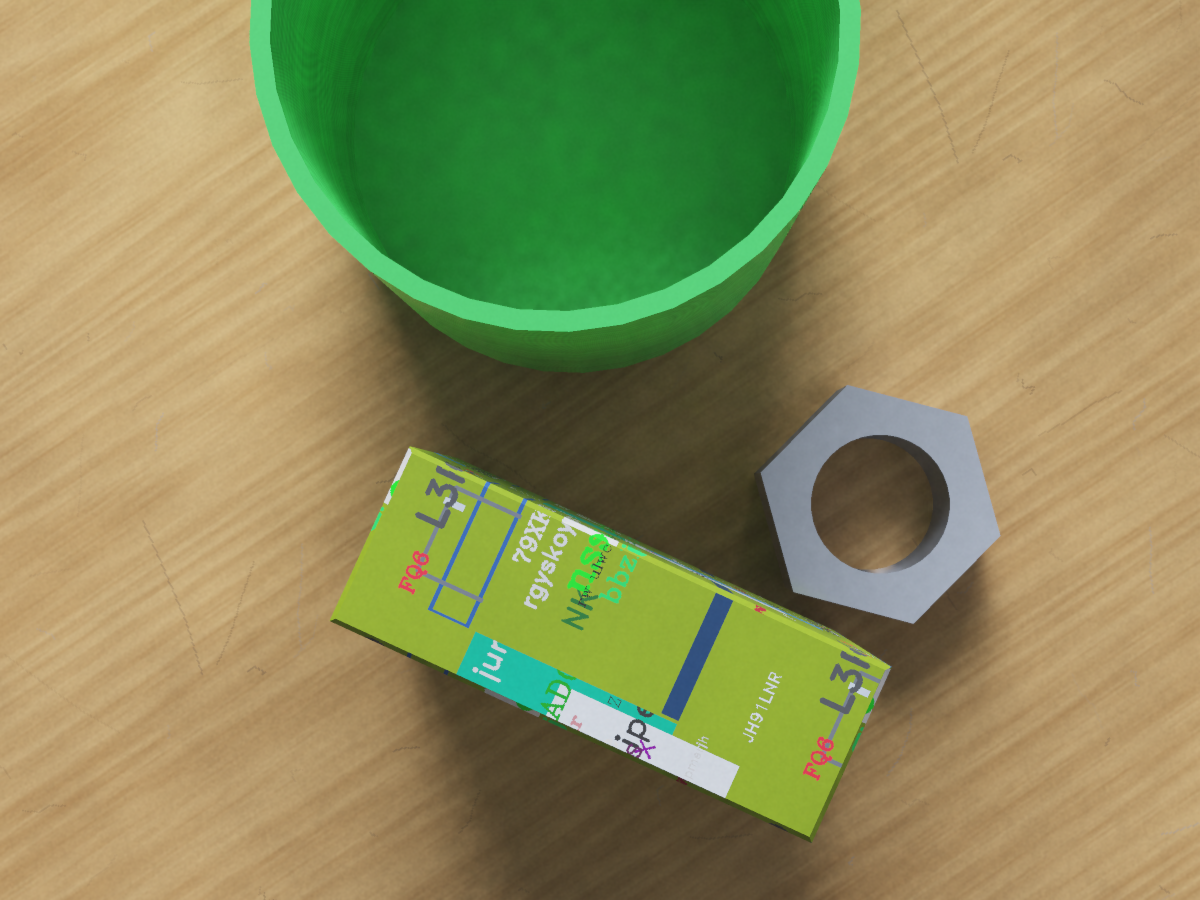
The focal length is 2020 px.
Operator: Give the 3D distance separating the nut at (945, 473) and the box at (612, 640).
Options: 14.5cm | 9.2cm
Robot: 9.2cm
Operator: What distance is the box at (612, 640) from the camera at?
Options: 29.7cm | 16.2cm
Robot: 29.7cm
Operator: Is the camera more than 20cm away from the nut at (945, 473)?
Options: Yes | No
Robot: Yes
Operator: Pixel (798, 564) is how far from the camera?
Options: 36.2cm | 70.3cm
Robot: 36.2cm
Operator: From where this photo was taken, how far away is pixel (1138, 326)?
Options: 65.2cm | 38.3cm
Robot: 38.3cm
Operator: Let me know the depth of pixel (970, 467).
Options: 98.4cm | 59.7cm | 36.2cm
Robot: 36.2cm
